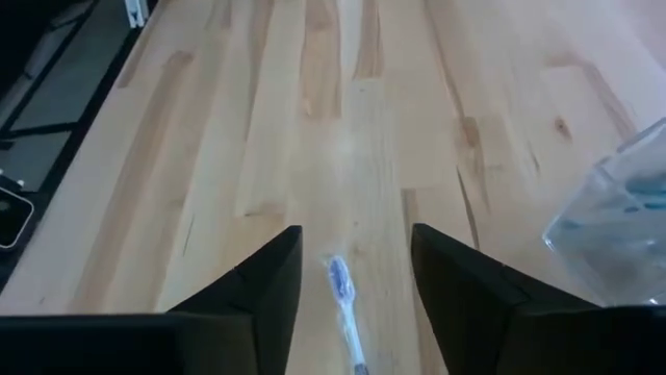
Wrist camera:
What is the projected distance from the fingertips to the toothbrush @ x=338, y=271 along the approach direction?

Approx. 10.0 cm.

